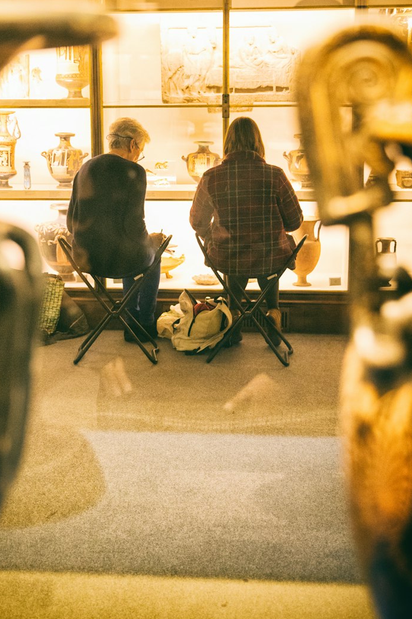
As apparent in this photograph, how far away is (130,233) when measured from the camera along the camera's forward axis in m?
3.61

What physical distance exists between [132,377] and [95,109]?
72.6 inches

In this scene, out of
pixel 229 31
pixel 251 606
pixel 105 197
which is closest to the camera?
pixel 251 606

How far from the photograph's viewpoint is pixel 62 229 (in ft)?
14.4

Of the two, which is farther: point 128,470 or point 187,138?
point 187,138

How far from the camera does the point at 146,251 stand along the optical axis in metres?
3.71

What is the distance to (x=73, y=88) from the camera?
4.38 m

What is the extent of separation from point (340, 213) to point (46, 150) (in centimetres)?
437

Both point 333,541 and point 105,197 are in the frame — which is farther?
point 105,197

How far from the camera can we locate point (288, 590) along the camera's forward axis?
5.24ft

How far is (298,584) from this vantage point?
1.65 metres

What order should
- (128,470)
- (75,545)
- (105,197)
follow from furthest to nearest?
1. (105,197)
2. (128,470)
3. (75,545)

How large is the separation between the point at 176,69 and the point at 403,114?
414 cm

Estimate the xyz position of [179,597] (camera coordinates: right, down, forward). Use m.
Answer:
(-0.06, 0.63, 1.55)

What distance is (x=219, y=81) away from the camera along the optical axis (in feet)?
14.3

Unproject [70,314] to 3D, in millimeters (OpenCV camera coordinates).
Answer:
(-824, 28, 4195)

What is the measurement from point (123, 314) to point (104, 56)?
1.75m

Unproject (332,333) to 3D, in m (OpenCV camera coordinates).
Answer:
(0.78, 0.15, 4.35)

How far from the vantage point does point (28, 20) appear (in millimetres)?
442

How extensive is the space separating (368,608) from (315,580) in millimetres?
242

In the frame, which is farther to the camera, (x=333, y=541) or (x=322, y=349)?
(x=322, y=349)

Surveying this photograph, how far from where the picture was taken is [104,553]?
179 cm

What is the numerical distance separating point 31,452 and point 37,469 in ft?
0.55
